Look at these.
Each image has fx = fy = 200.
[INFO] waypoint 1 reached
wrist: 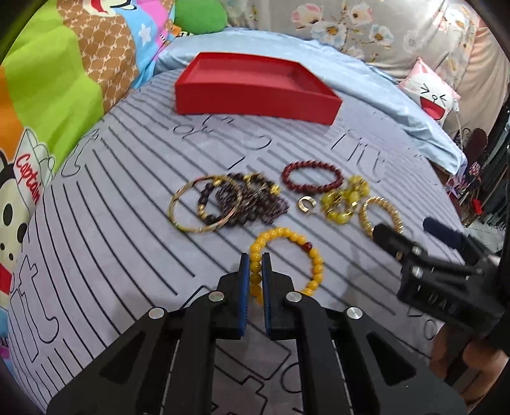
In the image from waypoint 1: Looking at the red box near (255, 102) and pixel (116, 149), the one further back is the red box near (255, 102).
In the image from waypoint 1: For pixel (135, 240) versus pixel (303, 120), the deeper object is pixel (303, 120).
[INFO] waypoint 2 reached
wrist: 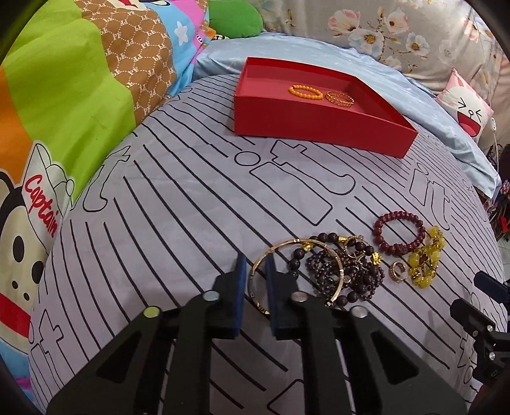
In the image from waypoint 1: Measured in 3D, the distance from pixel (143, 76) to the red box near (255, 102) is 0.333 m.
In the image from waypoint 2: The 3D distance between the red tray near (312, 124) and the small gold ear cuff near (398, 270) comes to 0.169 m.
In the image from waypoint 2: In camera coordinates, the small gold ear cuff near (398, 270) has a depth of 0.126 m.
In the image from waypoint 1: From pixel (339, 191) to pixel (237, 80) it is 0.308 m.
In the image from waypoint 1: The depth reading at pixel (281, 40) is 0.740 m.
